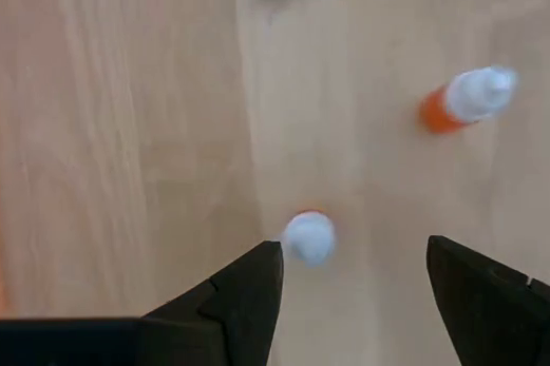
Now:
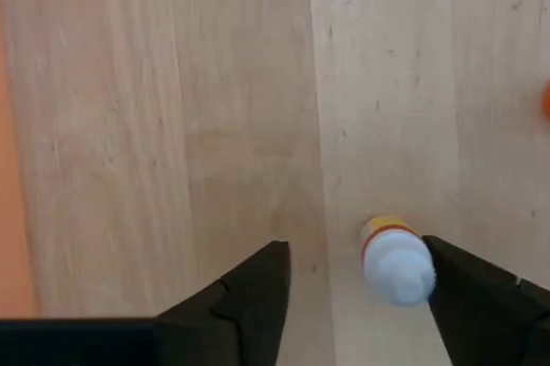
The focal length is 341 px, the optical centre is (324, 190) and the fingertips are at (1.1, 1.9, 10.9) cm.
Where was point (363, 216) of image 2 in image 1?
[290, 209]
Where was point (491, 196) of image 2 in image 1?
[386, 189]
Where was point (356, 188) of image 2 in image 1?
[282, 186]
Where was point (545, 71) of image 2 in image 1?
[420, 90]
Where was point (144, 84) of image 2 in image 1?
[102, 107]
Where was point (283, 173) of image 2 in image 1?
[222, 176]
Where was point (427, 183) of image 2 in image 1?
[336, 180]
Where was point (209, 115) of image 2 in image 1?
[159, 131]
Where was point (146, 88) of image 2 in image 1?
[104, 109]
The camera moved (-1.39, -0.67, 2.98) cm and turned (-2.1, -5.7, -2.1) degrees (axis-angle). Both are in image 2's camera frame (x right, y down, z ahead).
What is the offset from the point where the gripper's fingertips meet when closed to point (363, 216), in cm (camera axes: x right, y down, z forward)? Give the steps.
Same point in image 1: (290, 209)
Lens distortion: small
With the camera's turn undone = (290, 209) rotated by (2.1, 5.7, 2.1) degrees = (324, 196)
Shift in x = 324 − 363 = -39 px
Pixels from centre = 324 − 324 = 0 px
Depth = (focal length × move right − pixels from centre × move ahead) / shift = (341 × (-1.39) − 0 × 2.98) / (-39) = (-473.99 − 0) / (-39) = -473.99 / (-39) = 12.2 cm
Right of the camera = (x − centre x) × depth / focal length = (363 − 324) × 12.2 / 341 = 1.4 cm
Down from the camera = (y − centre y) × depth / focal length = (216 − 190) × 12.2 / 341 = 0.9 cm
Offset = (right, down, depth) − fingertips = (1.4, 0.9, 12.2) − (1.1, 1.9, 10.9) = (0.3, -1.0, 1.3) cm
Would closing now pinch that exact spot? no
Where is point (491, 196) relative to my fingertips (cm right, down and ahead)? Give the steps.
Same point in image 1: (386, 189)
Lens distortion: small
With the camera's turn undone = (386, 189) rotated by (2.1, 5.7, 2.1) degrees = (422, 179)
Shift in x = 422 − 491 = -69 px
Pixels from centre = 422 − 324 = 98 px
Depth = (focal length × move right − pixels from centre × move ahead) / shift = (341 × (-1.39) − 98 × 2.98) / (-69) = (-473.99 − 292.04) / (-69) = -766.03 / (-69) = 11.1 cm
Right of the camera = (x − centre x) × depth / focal length = (491 − 324) × 11.1 / 341 = 5.4 cm
Down from the camera = (y − centre y) × depth / focal length = (196 − 190) × 11.1 / 341 = 0.2 cm
Offset = (right, down, depth) − fingertips = (5.4, 0.2, 11.1) − (1.1, 1.9, 10.9) = (4.3, -1.7, 0.2) cm
Would closing now pinch that exact spot? maybe
